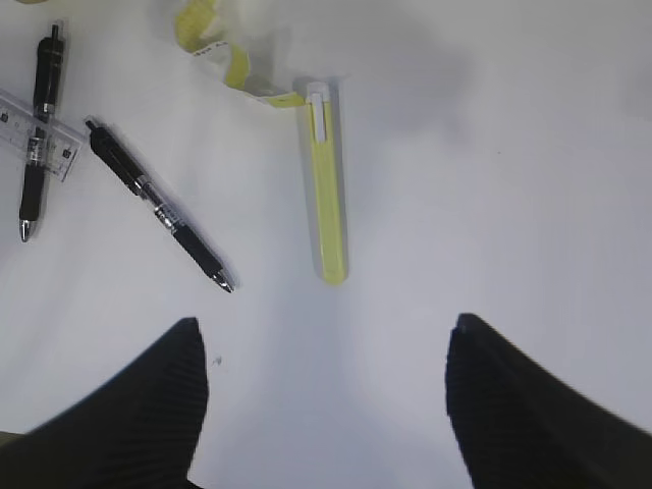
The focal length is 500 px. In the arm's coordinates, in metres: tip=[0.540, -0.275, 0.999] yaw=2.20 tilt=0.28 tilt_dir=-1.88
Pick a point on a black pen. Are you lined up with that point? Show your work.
Black pen: pixel (105, 147)
Going straight down, the gripper lands at: (370, 202)
Error right in the image ≈ -0.175 m
Error up in the image ≈ 0.032 m
Image right, in the arm's axes = (cos(yaw), sin(yaw)) = (cos(2.20), sin(2.20)) = (-0.589, 0.808)
Image up, in the arm's axes = (-sin(yaw), cos(yaw)) = (-0.808, -0.589)
Move = error right * image right + error up * image up = -0.175 * (-0.589, 0.808) + 0.032 * (-0.808, -0.589) = (0.077, -0.160) m
New position = tip + move = (0.540, -0.275) + (0.077, -0.160) = (0.617, -0.435) m
Distance to move = sqrt(0.077^2 + (-0.160)^2) = 0.178 m
Lined up (within 0.02 m)? 0.178 >= 0.02, so no
